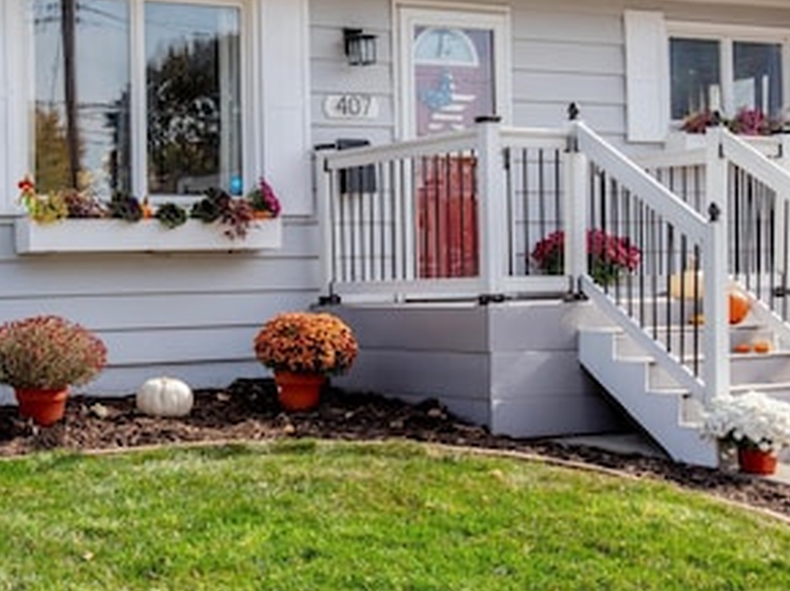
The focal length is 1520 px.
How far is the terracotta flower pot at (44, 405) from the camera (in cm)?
768.4
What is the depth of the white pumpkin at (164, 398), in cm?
808.6
